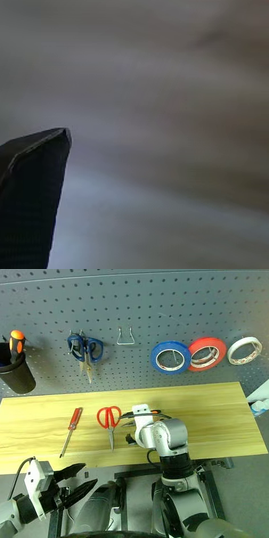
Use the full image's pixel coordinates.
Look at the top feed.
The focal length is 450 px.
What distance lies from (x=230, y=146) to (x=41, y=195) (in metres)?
0.08

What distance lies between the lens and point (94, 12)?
0.14 meters

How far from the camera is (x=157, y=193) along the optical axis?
0.16 m

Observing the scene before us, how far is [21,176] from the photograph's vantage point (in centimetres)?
7.7

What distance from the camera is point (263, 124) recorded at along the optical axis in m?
0.14

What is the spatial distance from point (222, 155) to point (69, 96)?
2.22 inches

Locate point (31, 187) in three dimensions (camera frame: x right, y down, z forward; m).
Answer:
(-0.018, 0.009, 0.081)

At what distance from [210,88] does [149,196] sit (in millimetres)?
46

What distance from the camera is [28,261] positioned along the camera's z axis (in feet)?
0.26

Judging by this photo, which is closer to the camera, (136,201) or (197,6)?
(197,6)

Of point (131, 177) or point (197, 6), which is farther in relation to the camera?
point (131, 177)

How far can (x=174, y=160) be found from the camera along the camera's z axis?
155mm

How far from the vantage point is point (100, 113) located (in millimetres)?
157

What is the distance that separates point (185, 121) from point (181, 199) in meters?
0.03

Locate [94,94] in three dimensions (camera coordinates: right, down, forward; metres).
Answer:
(-0.013, -0.014, 0.155)

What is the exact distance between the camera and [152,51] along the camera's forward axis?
0.14m

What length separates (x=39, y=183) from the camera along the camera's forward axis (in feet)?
0.28

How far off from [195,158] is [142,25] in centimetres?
4.8

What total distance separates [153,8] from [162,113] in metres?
0.04

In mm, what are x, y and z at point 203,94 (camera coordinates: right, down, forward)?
(22, -13, 143)
